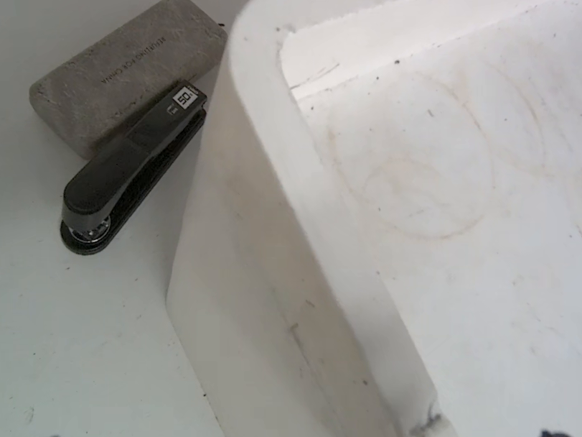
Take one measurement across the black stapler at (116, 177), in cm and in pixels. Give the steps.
Actual size ~ 15.1 cm
Edges: (64, 242), (192, 83)
Apparent size = sqrt((192 - 64)**2 + (242 - 83)**2) = 204 px
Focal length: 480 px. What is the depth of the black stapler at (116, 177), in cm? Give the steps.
Distance = focal length * actual size / apparent size = 480 * 15.1 / 204 = 35.5 cm
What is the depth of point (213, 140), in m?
0.15
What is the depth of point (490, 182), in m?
0.18
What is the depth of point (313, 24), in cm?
13.6
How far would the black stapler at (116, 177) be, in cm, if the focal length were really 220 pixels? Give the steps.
Distance = focal length * actual size / apparent size = 220 * 15.1 / 204 = 16.3 cm
